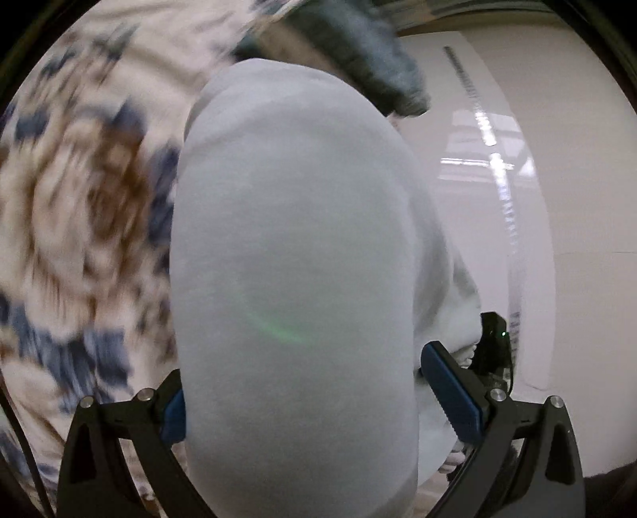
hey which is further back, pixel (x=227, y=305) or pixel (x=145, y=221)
pixel (x=145, y=221)
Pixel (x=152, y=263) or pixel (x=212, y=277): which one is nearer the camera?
pixel (x=212, y=277)
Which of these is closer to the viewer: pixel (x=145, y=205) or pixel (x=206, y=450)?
pixel (x=206, y=450)
